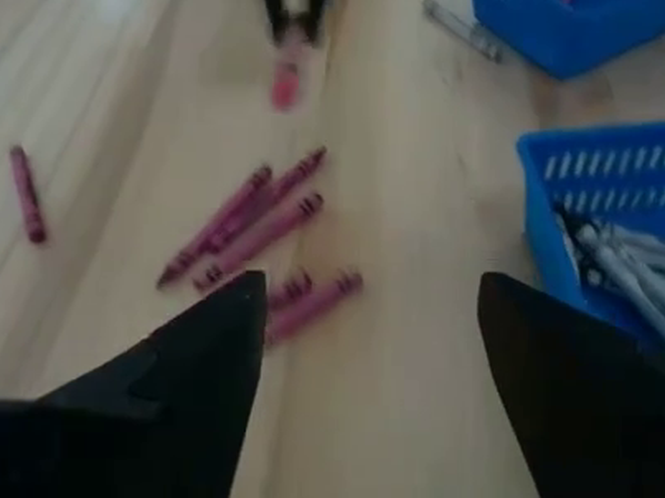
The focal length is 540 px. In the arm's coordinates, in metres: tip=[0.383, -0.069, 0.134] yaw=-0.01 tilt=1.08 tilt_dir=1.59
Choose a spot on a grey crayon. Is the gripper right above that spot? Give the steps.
Grey crayon: pixel (466, 30)
Spot straight below the gripper: (375, 482)
Error right in the image ≈ 0.080 m
Error up in the image ≈ 0.288 m
Image right, in the arm's axes = (cos(yaw), sin(yaw)) = (cos(-0.01), sin(-0.01)) = (1.000, -0.010)
Image up, in the arm's axes = (-sin(yaw), cos(yaw)) = (0.010, 1.000)
Move = error right · image right + error up · image up = 0.080 · (1.000, -0.010) + 0.288 · (0.010, 1.000) = (0.083, 0.287) m
New position = tip + move = (0.383, -0.069) + (0.083, 0.287) = (0.466, 0.218) m
Length of the move = √(0.083² + 0.287²) = 0.299 m
Lined up (within 0.02 m)? 0.299 ≥ 0.02, so no
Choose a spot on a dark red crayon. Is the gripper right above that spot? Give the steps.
Dark red crayon: pixel (18, 159)
Spot straight below the gripper: (375, 482)
Error right in the image ≈ -0.212 m
Error up in the image ≈ 0.184 m
Image right, in the arm's axes = (cos(yaw), sin(yaw)) = (cos(-0.01), sin(-0.01)) = (1.000, -0.010)
Image up, in the arm's axes = (-sin(yaw), cos(yaw)) = (0.010, 1.000)
Move = error right · image right + error up · image up = -0.212 · (1.000, -0.010) + 0.184 · (0.010, 1.000) = (-0.210, 0.186) m
New position = tip + move = (0.383, -0.069) + (-0.210, 0.186) = (0.173, 0.117) m
Length of the move = √((-0.210)² + 0.186²) = 0.281 m
Lined up (within 0.02 m)? 0.281 ≥ 0.02, so no
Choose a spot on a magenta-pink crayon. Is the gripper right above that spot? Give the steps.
Magenta-pink crayon: pixel (297, 215)
Spot straight below the gripper: (375, 482)
Error right in the image ≈ -0.034 m
Error up in the image ≈ 0.132 m
Image right, in the arm's axes = (cos(yaw), sin(yaw)) = (cos(-0.01), sin(-0.01)) = (1.000, -0.010)
Image up, in the arm's axes = (-sin(yaw), cos(yaw)) = (0.010, 1.000)
Move = error right · image right + error up · image up = -0.034 · (1.000, -0.010) + 0.132 · (0.010, 1.000) = (-0.033, 0.132) m
New position = tip + move = (0.383, -0.069) + (-0.033, 0.132) = (0.350, 0.063) m
Length of the move = √((-0.033)² + 0.132²) = 0.136 m
Lined up (within 0.02 m)? 0.136 ≥ 0.02, so no
